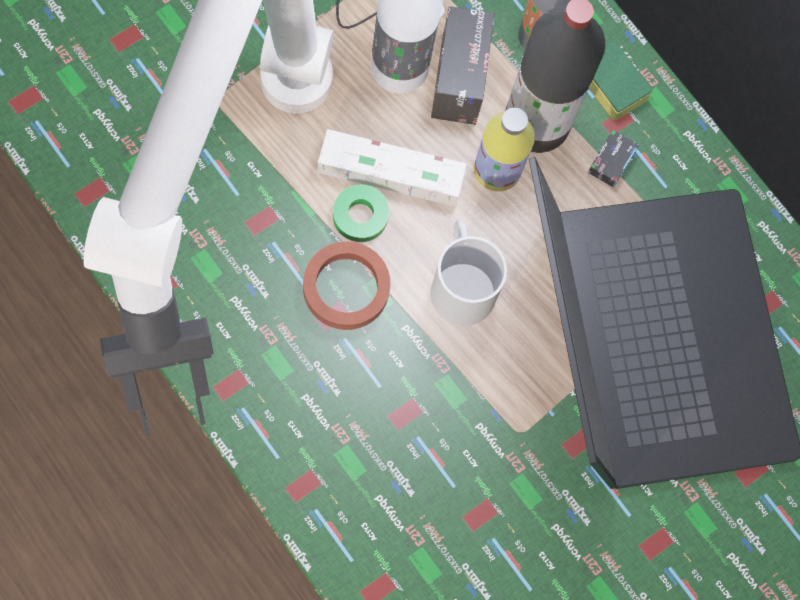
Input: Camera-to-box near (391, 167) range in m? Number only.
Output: 2.02
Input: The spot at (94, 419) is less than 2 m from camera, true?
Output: No
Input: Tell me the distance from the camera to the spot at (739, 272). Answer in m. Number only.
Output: 2.04
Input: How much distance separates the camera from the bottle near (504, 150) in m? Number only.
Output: 1.95
